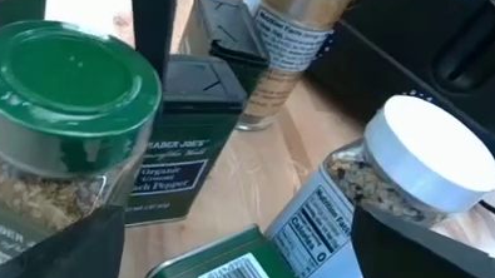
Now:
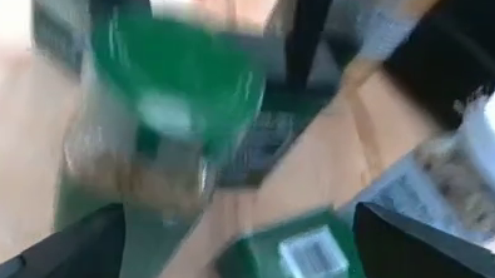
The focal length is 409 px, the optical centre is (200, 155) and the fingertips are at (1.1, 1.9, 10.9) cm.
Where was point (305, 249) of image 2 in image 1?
[227, 275]
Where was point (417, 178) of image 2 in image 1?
[331, 189]
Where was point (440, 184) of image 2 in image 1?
[353, 193]
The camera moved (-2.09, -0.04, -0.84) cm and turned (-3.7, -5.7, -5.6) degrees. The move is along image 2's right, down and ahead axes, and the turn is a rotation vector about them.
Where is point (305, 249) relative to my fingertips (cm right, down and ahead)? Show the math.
Match in image 1: (227, 275)
Lens distortion: small
Without the rotation = (227, 275) rotated by (3.7, 5.7, 5.6) degrees = (257, 252)
Parallax in x = 257 - 305 = -48 px
Pixels from centre = 257 - 200 = 57 px
Depth = (focal length · move right - pixels from centre · move ahead) / parallax = (409 · (-2.09) - 57 · (-0.84)) / (-48) = (-854.81 - (-47.88)) / (-48) = -806.93 / (-48) = 16.8 cm
Right of the camera = (x - centre x) · depth / focal length = (305 - 200) · 16.8 / 409 = 4.3 cm
Down from the camera = (y - centre y) · depth / focal length = (249 - 155) · 16.8 / 409 = 3.9 cm
From the fingertips = (right, down, depth) - fingertips = (4.3, 3.9, 16.8) - (1.1, 1.9, 10.9) = (3.2, 2.0, 5.9) cm
If I closed now, would that point be between the fingertips? no
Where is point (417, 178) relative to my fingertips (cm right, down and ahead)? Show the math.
Match in image 1: (331, 189)
Lens distortion: small
Without the rotation = (331, 189) rotated by (3.7, 5.7, 5.6) degrees = (374, 178)
Parallax in x = 374 - 417 = -43 px
Pixels from centre = 374 - 200 = 174 px
Depth = (focal length · move right - pixels from centre · move ahead) / parallax = (409 · (-2.09) - 174 · (-0.84)) / (-43) = (-854.81 - (-146.16)) / (-43) = -708.65 / (-43) = 16.5 cm
Right of the camera = (x - centre x) · depth / focal length = (417 - 200) · 16.5 / 409 = 8.8 cm
Down from the camera = (y - centre y) · depth / focal length = (178 - 155) · 16.5 / 409 = 0.9 cm
From the fingertips = (right, down, depth) - fingertips = (8.8, 0.9, 16.5) - (1.1, 1.9, 10.9) = (7.7, -1.0, 5.6) cm
If I closed now, would that point be between the fingertips? no
